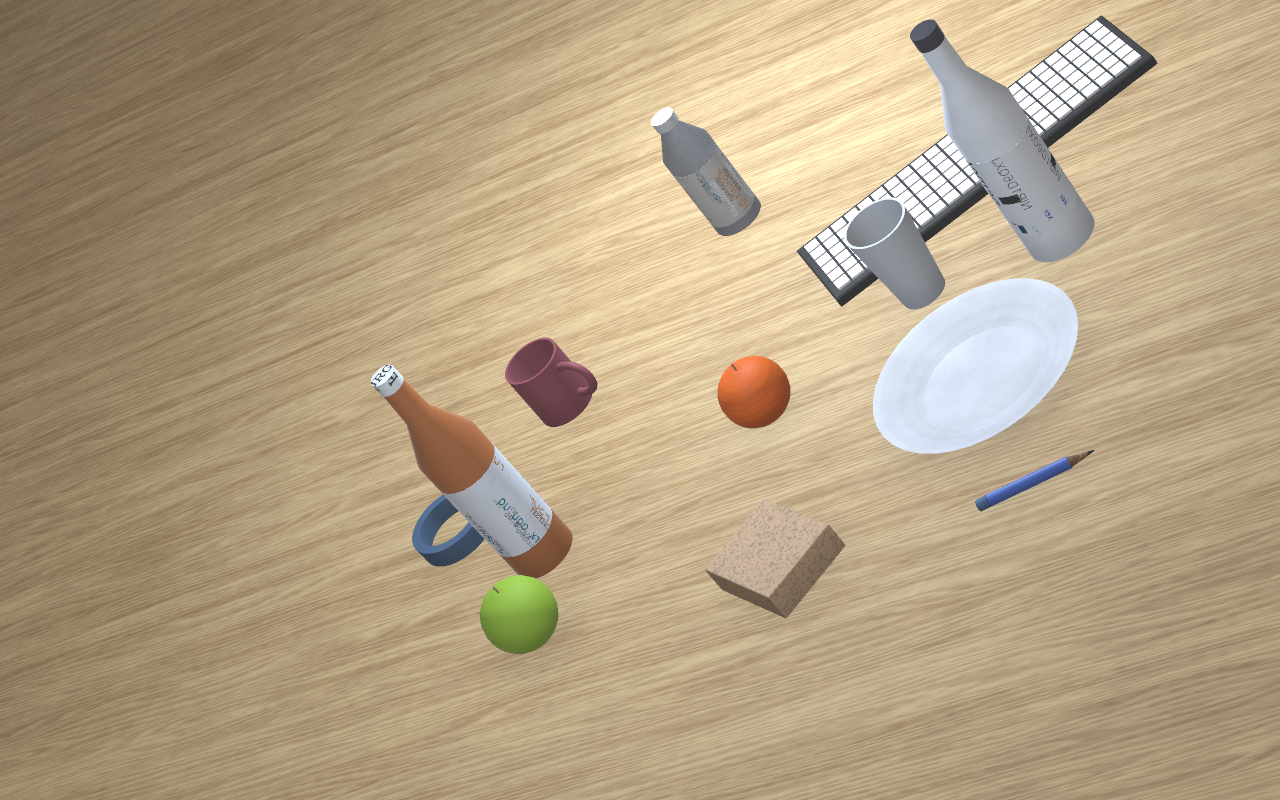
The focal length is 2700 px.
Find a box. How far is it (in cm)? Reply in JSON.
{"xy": [775, 557], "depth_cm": 268.7}
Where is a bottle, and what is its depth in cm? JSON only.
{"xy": [479, 481], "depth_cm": 286.7}
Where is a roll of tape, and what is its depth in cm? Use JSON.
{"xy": [448, 548], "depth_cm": 304.8}
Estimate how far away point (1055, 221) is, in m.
2.779
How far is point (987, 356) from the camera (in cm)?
276.3
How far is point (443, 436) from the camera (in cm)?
284.2
